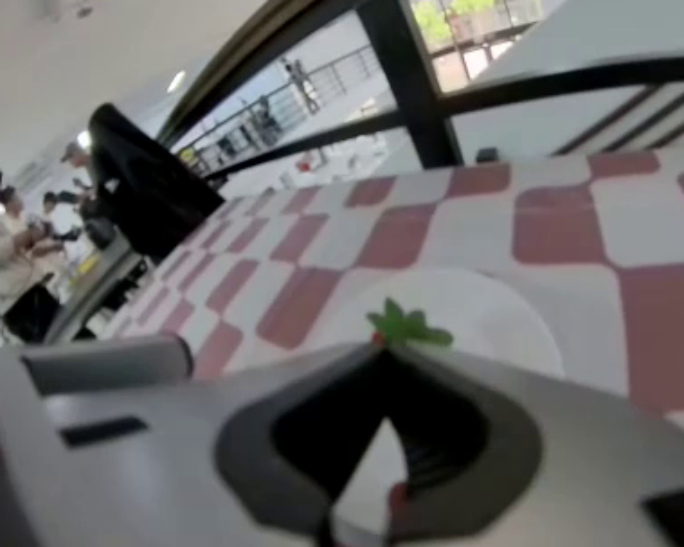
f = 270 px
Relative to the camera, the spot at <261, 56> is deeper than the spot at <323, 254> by 6 cm.
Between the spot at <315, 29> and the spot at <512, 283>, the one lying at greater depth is the spot at <315, 29>.
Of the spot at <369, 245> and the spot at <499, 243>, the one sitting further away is the spot at <369, 245>.
